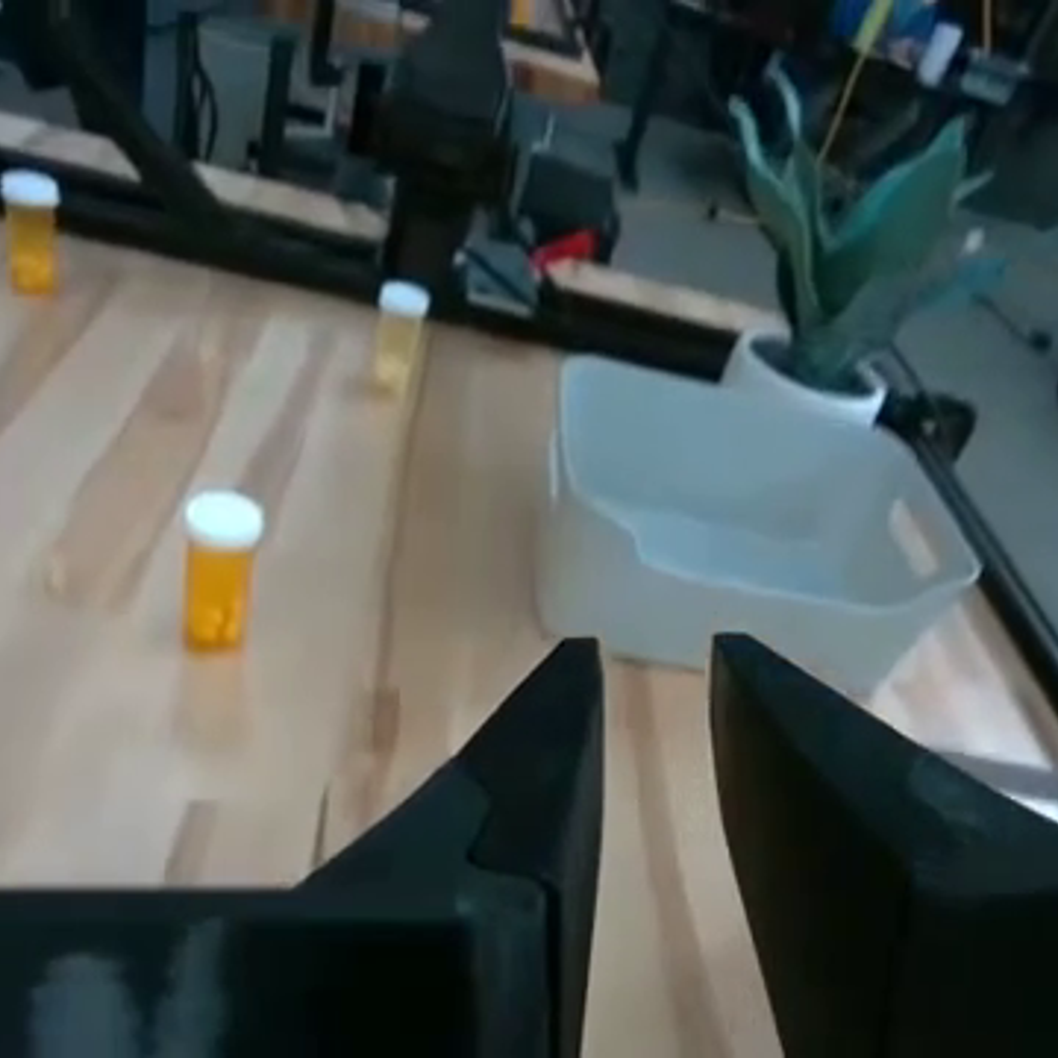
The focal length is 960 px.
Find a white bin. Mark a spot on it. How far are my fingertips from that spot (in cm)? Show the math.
Where the fingertips would meet: pixel (674, 686), depth ~ 10.9 cm
White bin: pixel (747, 515), depth ~ 54.1 cm
Forward = object depth - fingertip depth = 54.1 - 10.9 = 43.2 cm
Right of the fingertips ~ 8.3 cm
Down from the fingertips ~ -2.3 cm
Total distance = sqrt(forward**2 + right**2 + down**2) = sqrt(43.2**2 + 8.3**2 + (-2.3)**2) = 44.1 cm
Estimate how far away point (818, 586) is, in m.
0.52
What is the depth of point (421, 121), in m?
0.57
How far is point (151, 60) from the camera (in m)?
1.43
